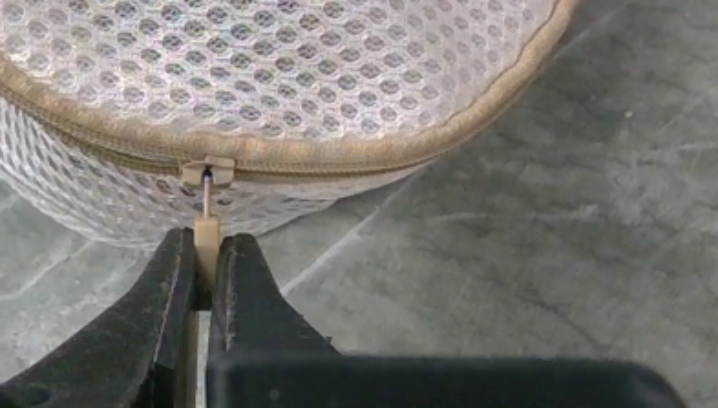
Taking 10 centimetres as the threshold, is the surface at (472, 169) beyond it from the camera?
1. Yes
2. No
1.

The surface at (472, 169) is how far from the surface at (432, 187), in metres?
0.013 metres

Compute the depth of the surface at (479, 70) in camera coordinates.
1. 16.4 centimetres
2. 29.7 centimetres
1.

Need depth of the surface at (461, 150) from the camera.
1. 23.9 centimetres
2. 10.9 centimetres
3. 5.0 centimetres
1.

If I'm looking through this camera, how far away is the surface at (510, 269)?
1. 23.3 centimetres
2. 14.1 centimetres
1.

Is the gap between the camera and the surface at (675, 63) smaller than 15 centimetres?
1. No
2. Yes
1.

